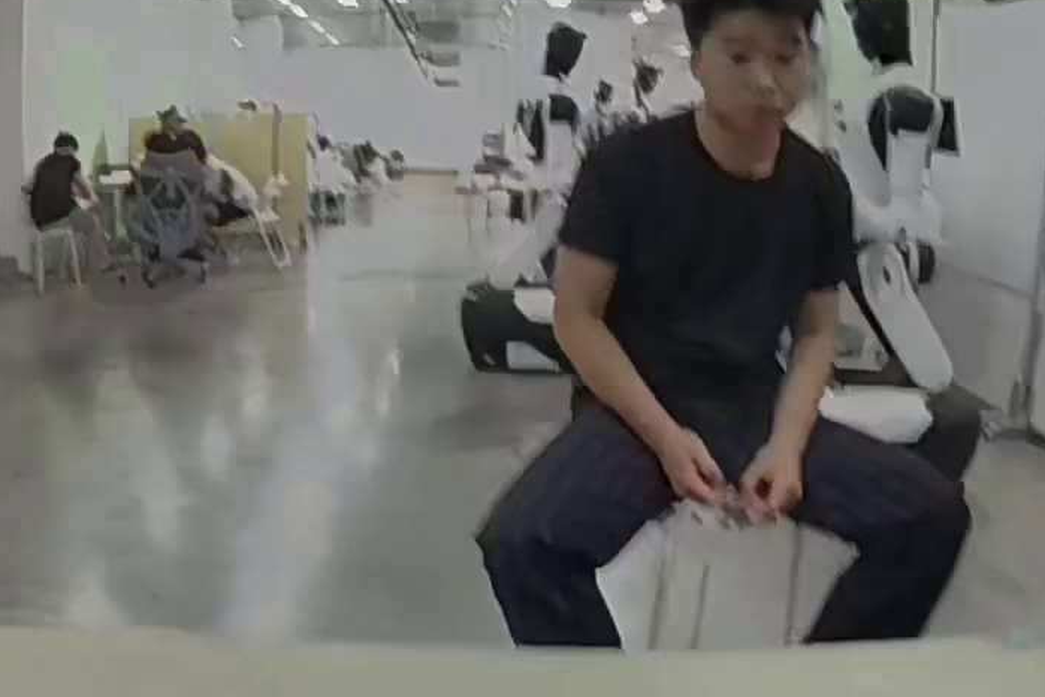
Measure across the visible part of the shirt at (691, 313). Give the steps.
True size ≈ 37.9 cm
Edges: (672, 408), (722, 167)
Size in the image = √((722 − 672)² + (408 − 167)²) = 246 px
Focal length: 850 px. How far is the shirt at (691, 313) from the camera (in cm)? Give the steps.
Distance = focal length × true size / size in the image = 850 × 37.9 / 246 = 131.0 cm
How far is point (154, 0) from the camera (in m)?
6.711
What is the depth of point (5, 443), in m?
2.848
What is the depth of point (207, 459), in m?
2.820
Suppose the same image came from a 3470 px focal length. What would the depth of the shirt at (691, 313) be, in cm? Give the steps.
Distance = focal length × true size / size in the image = 3470 × 37.9 / 246 = 534.6 cm
